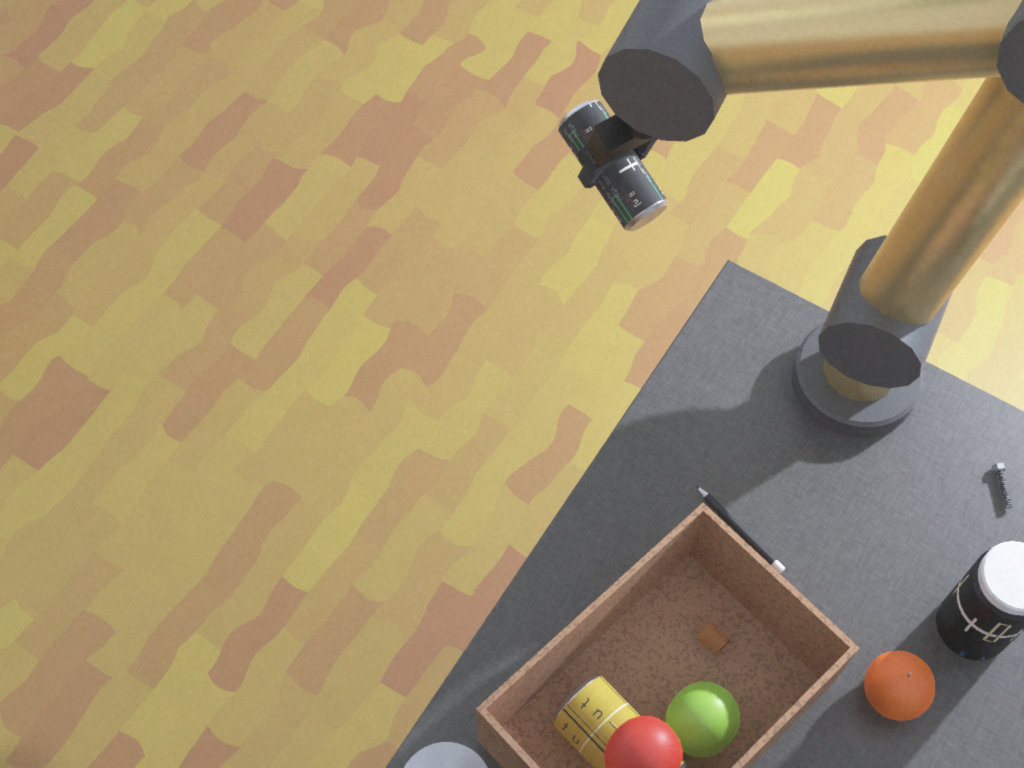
(1) Distance from the pen at <742, 531> to the cap at <713, 638>? No need to be exact. Answer in a sentence.
Solution: The actual distance between the cap at <713, 638> and the pen at <742, 531> is close to 13 centimeters.
(2) What depth does the camera see the cap at <713, 638> at? No need to be exact. Answer in a sentence.
Solution: As far as I can tell, the cap at <713, 638> is 137 centimeters from the camera.
(3) How far is the bolt at <1002, 483> to the can at <622, 173>? No need to be exact. Answer in a sentence.
Solution: Going straight from the bolt at <1002, 483> to the can at <622, 173> covers 53 centimeters.
